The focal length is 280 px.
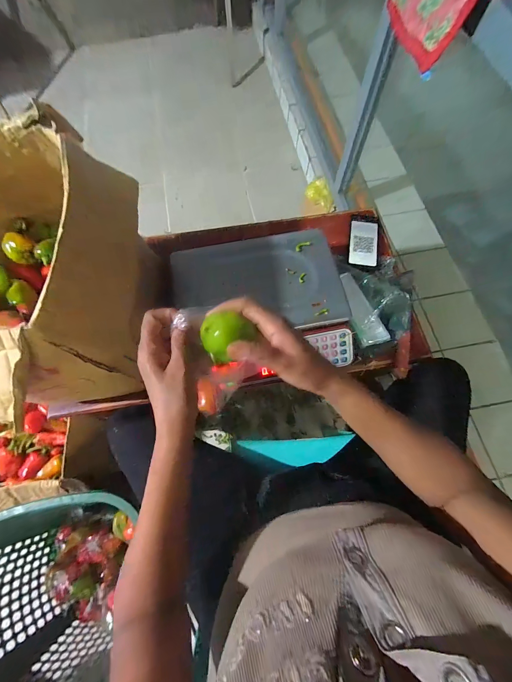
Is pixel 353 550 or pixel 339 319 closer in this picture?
pixel 353 550

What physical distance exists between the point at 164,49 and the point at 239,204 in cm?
101.1

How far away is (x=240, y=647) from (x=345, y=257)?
0.709 m

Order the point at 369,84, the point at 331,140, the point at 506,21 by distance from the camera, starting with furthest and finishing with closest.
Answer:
1. the point at 331,140
2. the point at 369,84
3. the point at 506,21

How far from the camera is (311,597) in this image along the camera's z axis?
234mm

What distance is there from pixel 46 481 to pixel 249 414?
0.584m

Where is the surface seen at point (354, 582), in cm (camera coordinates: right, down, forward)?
(8.4, 20.5, 23.9)

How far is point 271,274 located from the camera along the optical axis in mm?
592

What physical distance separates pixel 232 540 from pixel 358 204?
47.81 inches

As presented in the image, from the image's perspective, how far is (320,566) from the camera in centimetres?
25.6

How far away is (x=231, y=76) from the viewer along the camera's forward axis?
5.787ft

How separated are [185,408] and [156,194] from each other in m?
1.438

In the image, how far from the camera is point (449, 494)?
0.321 meters

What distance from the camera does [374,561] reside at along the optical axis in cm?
25.3

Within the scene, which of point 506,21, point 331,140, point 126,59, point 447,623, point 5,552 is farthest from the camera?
point 126,59

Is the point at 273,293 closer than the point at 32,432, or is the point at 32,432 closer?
the point at 273,293

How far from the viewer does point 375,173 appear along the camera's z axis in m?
1.427

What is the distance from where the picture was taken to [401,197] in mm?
1254

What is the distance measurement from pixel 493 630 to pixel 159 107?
2064mm

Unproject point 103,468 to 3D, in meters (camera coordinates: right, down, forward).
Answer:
(-0.402, 0.337, 0.742)

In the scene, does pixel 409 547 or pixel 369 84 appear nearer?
pixel 409 547

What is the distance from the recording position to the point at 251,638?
0.725ft

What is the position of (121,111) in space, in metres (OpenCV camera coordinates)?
(-0.707, -1.209, 1.486)
